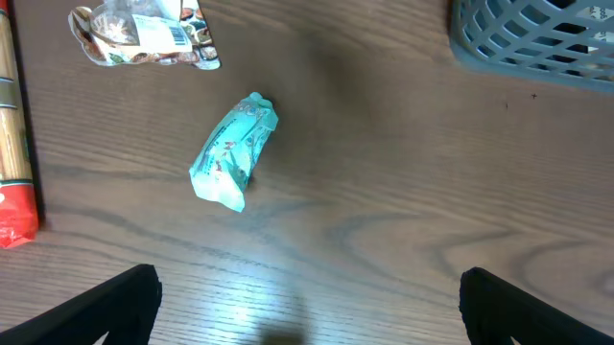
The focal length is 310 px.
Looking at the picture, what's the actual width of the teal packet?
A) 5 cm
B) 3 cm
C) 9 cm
A) 5 cm
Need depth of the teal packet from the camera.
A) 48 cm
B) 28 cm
B) 28 cm
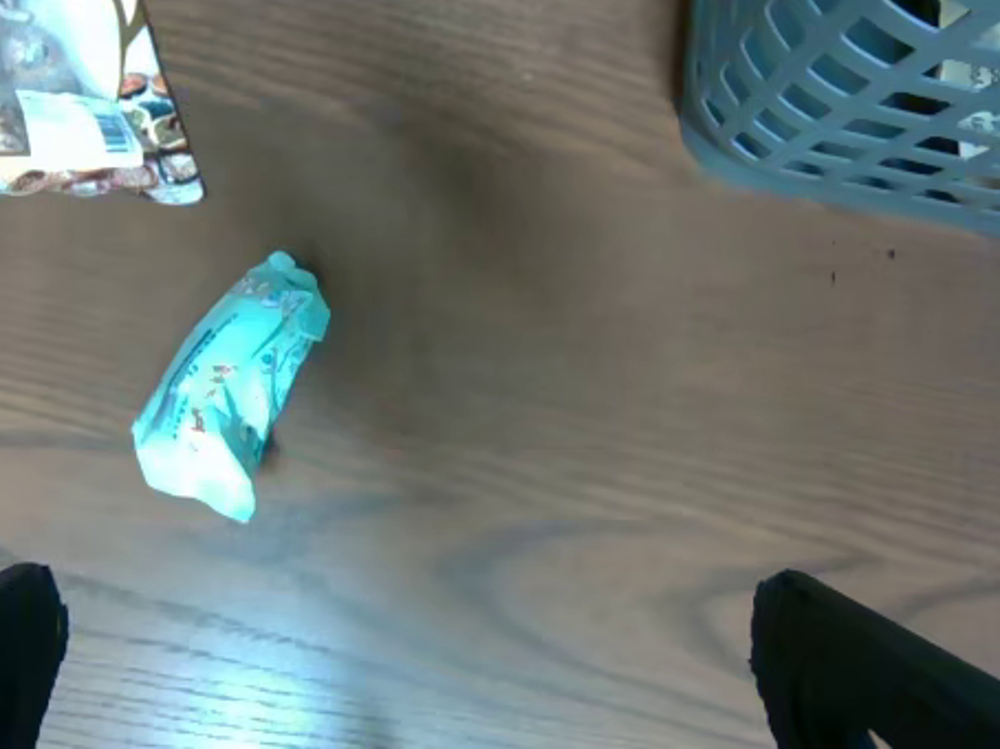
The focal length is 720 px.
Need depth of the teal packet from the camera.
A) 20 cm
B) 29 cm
B) 29 cm
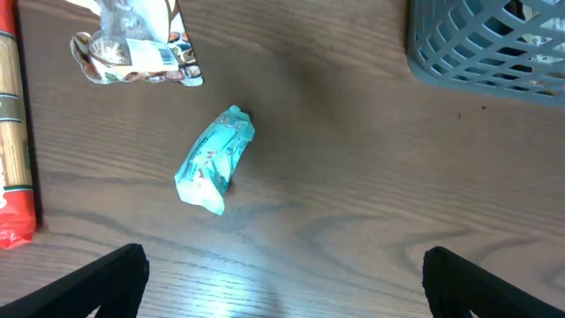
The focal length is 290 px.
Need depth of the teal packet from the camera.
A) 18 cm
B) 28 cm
B) 28 cm
